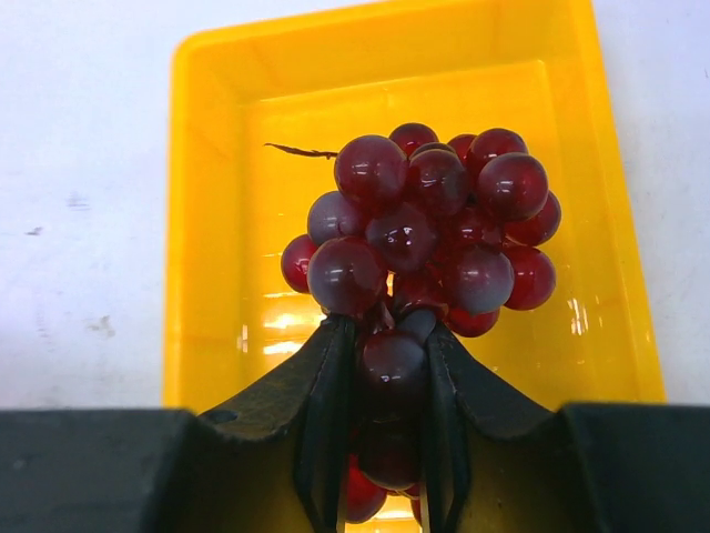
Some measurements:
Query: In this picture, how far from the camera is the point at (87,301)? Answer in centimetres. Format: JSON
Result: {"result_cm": 35.1}
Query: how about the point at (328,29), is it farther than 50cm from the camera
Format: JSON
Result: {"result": false}
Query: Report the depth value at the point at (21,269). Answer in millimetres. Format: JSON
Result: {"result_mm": 369}
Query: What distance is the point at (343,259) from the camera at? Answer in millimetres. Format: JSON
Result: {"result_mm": 122}
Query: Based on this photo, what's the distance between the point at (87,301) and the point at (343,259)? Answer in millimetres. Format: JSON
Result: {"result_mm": 295}
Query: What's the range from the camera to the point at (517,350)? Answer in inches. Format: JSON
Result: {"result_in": 11.0}
